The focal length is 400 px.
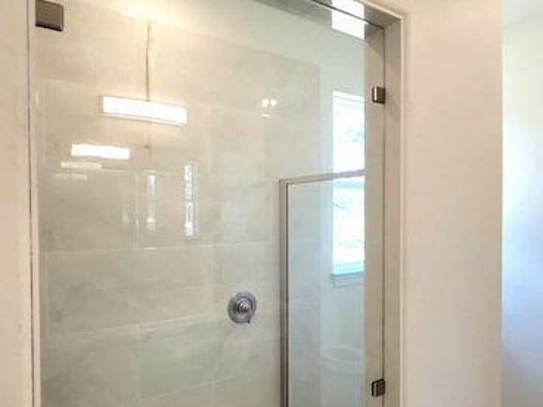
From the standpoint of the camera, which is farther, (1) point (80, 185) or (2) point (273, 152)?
(2) point (273, 152)

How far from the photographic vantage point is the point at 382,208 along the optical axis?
1.28m

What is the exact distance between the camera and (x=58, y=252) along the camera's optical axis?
4.77 feet

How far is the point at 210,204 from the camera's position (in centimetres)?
180

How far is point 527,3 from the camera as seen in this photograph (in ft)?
7.12

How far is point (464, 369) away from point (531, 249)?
1.22 m

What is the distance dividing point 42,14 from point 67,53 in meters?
0.66

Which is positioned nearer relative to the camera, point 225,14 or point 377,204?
point 377,204

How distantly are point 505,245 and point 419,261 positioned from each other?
4.81ft

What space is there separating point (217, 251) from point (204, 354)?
464 millimetres

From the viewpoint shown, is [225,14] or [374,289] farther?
[225,14]

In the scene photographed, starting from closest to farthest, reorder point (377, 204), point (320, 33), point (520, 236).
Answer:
point (377, 204), point (320, 33), point (520, 236)

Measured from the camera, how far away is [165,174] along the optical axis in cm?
169

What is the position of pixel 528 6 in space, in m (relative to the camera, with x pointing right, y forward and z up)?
(1.40, 2.20, 1.06)

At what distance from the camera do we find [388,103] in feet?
4.16

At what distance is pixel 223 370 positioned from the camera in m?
1.82

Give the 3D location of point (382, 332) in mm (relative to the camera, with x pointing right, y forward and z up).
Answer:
(360, 1265, -418)

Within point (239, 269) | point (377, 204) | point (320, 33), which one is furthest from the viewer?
point (239, 269)

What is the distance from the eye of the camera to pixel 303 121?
1971mm

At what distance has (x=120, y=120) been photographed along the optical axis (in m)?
1.59

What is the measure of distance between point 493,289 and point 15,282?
1.50 m

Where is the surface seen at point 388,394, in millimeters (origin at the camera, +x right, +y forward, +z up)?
(372, 1231, -606)

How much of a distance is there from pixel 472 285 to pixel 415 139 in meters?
0.58
